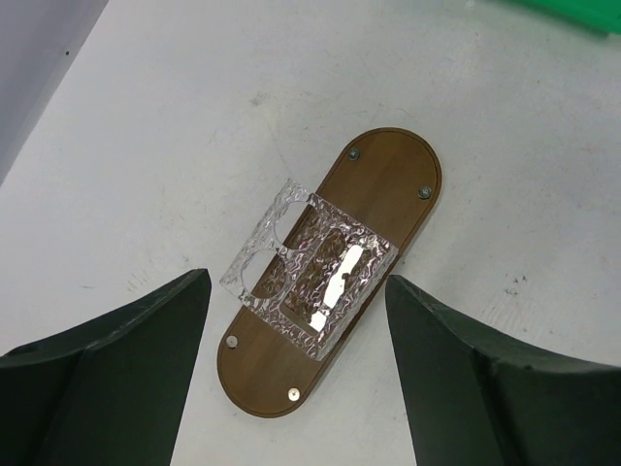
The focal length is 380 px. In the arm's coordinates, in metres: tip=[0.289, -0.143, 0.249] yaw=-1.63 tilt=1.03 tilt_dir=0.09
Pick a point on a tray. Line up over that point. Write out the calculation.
Tray: pixel (388, 184)
Where the gripper would land: (345, 283)
Error right in the picture: about 0.029 m
Error up in the picture: about 0.092 m
Picture right, in the arm's axes = (cos(yaw), sin(yaw)) = (cos(-1.63), sin(-1.63)) = (-0.059, -0.998)
Picture up, in the arm's axes = (-sin(yaw), cos(yaw)) = (0.998, -0.059)
Move = error right * picture right + error up * picture up = 0.029 * (-0.059, -0.998) + 0.092 * (0.998, -0.059) = (0.090, -0.034) m
New position = tip + move = (0.289, -0.143) + (0.090, -0.034) = (0.379, -0.177) m
Distance to move = sqrt(0.090^2 + (-0.034)^2) = 0.096 m
Lined up before the move (within 0.02 m)? 0.096 >= 0.02, so no
